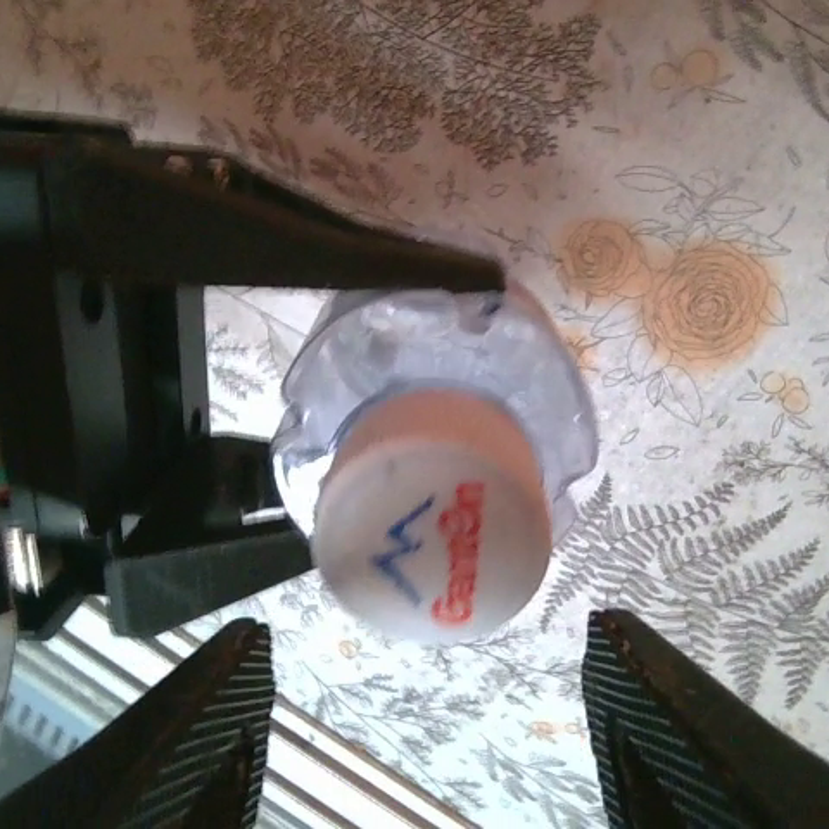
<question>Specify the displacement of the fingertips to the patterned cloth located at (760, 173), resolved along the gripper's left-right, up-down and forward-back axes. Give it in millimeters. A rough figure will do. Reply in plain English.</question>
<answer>Should be 112 millimeters to the right, 45 millimeters up and 166 millimeters forward.</answer>
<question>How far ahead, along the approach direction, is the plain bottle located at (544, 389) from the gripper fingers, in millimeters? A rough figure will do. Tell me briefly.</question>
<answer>Around 27 millimeters forward.</answer>
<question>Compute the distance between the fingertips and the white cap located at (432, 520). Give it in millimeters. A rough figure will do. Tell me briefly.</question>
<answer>About 24 millimeters straight-line.</answer>
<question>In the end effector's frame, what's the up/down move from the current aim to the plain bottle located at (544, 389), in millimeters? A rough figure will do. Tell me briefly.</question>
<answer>28 millimeters up in the wrist view.</answer>
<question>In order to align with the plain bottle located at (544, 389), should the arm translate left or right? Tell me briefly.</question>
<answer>The plain bottle located at (544, 389)? right.</answer>
